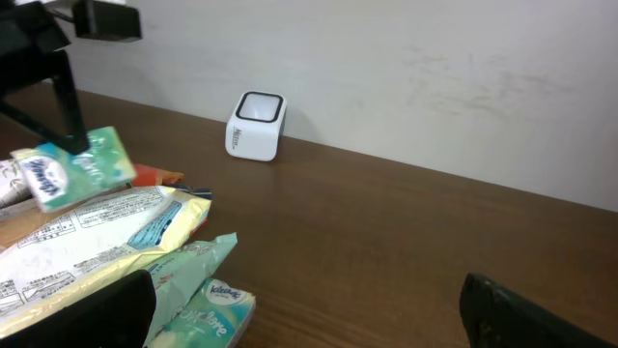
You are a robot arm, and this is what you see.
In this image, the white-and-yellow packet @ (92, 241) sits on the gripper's left.
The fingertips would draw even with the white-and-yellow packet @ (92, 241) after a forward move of 16.5 cm.
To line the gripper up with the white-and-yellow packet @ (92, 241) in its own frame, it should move 20.2 cm to the left and 10.8 cm down.
